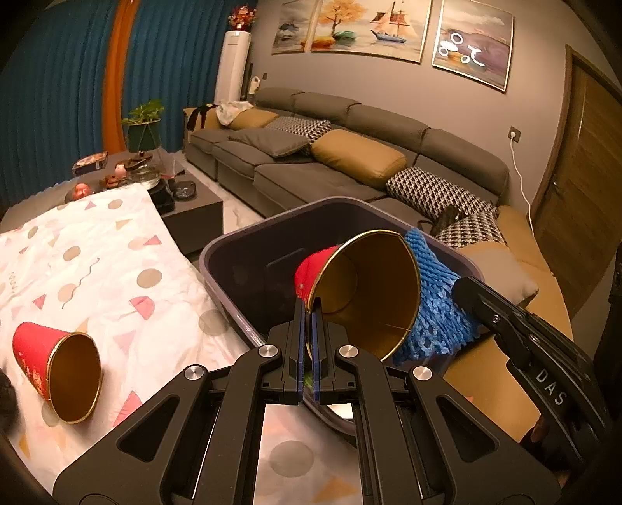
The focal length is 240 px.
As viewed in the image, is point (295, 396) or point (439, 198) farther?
point (439, 198)

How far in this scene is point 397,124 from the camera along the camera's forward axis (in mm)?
1437

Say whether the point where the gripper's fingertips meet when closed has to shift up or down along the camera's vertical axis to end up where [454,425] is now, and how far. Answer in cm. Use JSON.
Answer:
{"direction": "down", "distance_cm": 2.1}

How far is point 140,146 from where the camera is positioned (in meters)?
0.853

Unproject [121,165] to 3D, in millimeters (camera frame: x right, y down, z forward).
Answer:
(-938, -411, 860)

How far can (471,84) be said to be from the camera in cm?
107.2

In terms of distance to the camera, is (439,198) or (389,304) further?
(439,198)

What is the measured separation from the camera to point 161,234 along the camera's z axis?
0.284 m

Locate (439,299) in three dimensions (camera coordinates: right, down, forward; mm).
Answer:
(97, 39, 153)

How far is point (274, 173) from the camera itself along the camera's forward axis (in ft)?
4.360

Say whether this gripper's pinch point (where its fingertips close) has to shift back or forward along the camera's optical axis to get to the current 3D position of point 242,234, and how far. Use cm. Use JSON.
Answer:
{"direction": "forward", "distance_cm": 11.6}

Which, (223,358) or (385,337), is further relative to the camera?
(223,358)

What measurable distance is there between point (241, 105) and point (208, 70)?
1.019 metres

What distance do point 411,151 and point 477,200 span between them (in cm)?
62.7

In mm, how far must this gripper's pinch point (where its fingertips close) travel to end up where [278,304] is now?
209

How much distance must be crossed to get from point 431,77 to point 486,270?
1672mm

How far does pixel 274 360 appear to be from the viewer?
0.075 meters

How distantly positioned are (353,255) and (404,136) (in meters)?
1.623

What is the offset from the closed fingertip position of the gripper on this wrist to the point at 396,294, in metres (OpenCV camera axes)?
(0.052, -0.007, 0.001)

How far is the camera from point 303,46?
1.866 meters

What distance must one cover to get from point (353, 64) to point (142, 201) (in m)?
2.141

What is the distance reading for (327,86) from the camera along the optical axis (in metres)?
1.909

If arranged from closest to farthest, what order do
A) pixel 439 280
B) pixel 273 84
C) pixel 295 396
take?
pixel 295 396
pixel 439 280
pixel 273 84

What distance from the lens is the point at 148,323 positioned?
17.7 centimetres

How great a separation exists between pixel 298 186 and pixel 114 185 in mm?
938

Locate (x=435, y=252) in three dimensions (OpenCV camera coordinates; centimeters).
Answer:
(15.3, 0.7, 25.5)

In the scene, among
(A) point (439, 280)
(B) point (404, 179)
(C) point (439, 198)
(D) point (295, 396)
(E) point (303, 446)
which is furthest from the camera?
(B) point (404, 179)
